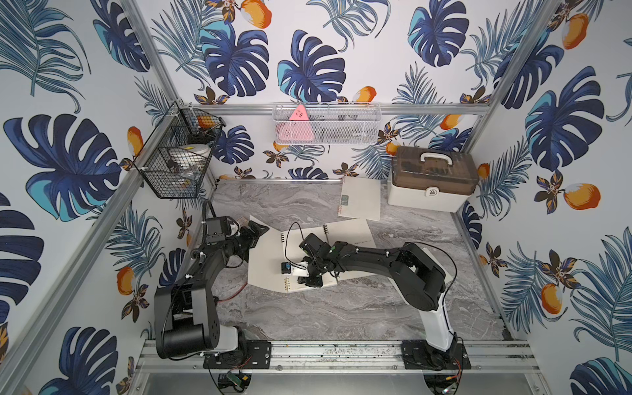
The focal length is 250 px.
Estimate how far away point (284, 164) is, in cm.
120.9
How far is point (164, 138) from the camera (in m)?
0.82
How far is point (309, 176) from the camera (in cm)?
126.9
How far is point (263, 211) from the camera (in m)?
1.12
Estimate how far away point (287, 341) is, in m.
0.79
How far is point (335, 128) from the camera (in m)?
0.97
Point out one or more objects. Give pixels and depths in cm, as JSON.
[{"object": "pink triangle ruler", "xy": [299, 128], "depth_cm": 88.7}, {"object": "black wire basket", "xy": [175, 161], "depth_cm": 83.0}]
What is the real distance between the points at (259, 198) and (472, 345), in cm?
99.3
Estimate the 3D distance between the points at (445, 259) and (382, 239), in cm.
24.8
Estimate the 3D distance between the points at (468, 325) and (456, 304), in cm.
7.1
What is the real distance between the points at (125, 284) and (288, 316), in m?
0.49
